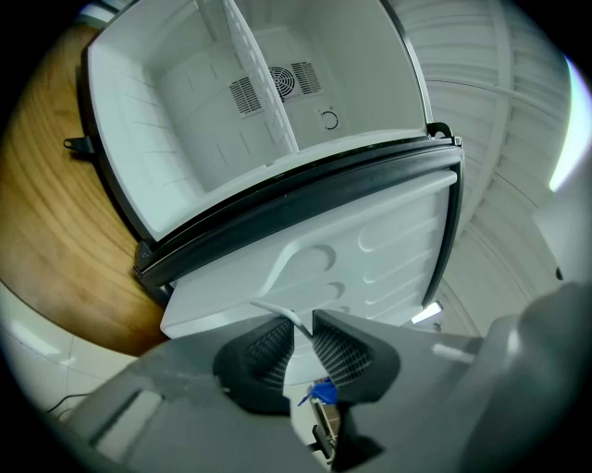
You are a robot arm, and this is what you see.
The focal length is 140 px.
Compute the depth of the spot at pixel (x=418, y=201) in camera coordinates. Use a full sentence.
The photo places the spot at pixel (x=418, y=201) at a depth of 0.140 meters.
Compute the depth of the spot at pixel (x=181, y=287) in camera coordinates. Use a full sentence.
The photo places the spot at pixel (x=181, y=287) at a depth of 0.117 meters.
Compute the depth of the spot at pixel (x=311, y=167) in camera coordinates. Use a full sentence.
The photo places the spot at pixel (x=311, y=167) at a depth of 0.107 meters.
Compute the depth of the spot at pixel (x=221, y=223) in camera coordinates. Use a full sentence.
The photo places the spot at pixel (x=221, y=223) at a depth of 0.108 meters.
